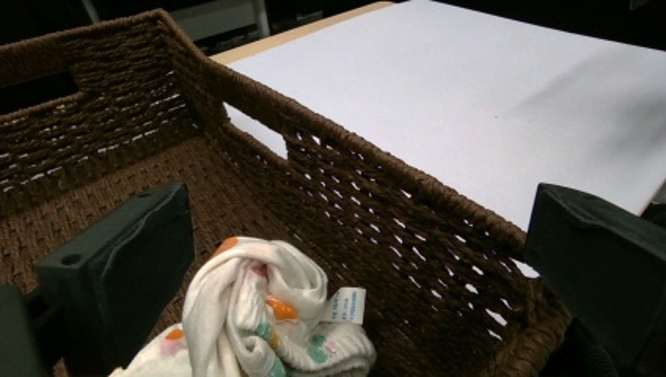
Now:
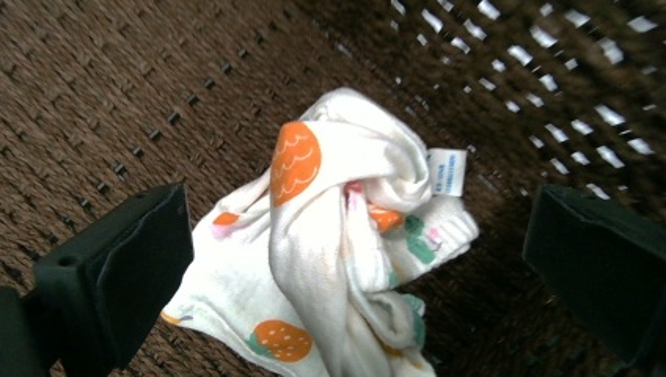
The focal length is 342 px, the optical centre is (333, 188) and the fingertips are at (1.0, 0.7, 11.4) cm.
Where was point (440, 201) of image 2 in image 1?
[343, 324]
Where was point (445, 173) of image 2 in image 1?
[349, 305]
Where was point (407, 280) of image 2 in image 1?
[294, 368]
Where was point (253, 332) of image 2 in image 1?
out of view
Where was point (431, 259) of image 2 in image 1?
[323, 361]
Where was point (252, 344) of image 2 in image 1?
out of view
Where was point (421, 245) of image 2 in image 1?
[318, 352]
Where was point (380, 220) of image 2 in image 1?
[274, 306]
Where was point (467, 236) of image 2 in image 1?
[359, 348]
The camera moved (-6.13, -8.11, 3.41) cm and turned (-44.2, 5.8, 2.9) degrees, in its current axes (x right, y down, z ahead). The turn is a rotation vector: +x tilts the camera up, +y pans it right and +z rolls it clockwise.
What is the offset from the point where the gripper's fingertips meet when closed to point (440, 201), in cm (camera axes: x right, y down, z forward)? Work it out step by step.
Same point in image 1: (343, 324)
Lens distortion: small
Without the rotation = (343, 324) rotated by (44.2, -5.8, -2.9) degrees = (306, 46)
Parallax in y = 46 − 201 = -155 px
Pixels from centre = 46 − 188 = -142 px
Depth = (focal length × move down − pixels from centre × move ahead) ÷ parallax = (342 × (-8.11) − (-142) × 3.41) ÷ (-155) = (-2773.62 − (-484.22)) ÷ (-155) = -2289.4 ÷ (-155) = 14.8 cm
Right of the camera = (x − centre x) × depth ÷ focal length = (440 − 333) × 14.8 ÷ 342 = 4.6 cm
Down from the camera = (y − centre y) × depth ÷ focal length = (201 − 188) × 14.8 ÷ 342 = 0.6 cm
Offset = (right, down, depth) − fingertips = (4.6, 0.6, 14.8) − (1.0, 0.7, 11.4) = (3.6, -0.1, 3.4) cm
Is that point where the fingertips would close? no
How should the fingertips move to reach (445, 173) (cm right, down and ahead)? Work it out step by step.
Same point in image 1: (349, 305)
Lens distortion: small
Without the rotation = (349, 305) rotated by (44.2, -5.8, -2.9) degrees = (311, 26)
Parallax in y = 26 − 173 = -147 px
Pixels from centre = 26 − 188 = -162 px
Depth = (focal length × move down − pixels from centre × move ahead) ÷ parallax = (342 × (-8.11) − (-162) × 3.41) ÷ (-147) = (-2773.62 − (-552.42)) ÷ (-147) = -2221.2 ÷ (-147) = 15.1 cm
Right of the camera = (x − centre x) × depth ÷ focal length = (445 − 333) × 15.1 ÷ 342 = 4.9 cm
Down from the camera = (y − centre y) × depth ÷ focal length = (173 − 188) × 15.1 ÷ 342 = -0.7 cm
Offset = (right, down, depth) − fingertips = (4.9, -0.7, 15.1) − (1.0, 0.7, 11.4) = (3.9, -1.4, 3.7) cm
Is that point where the fingertips would close? no
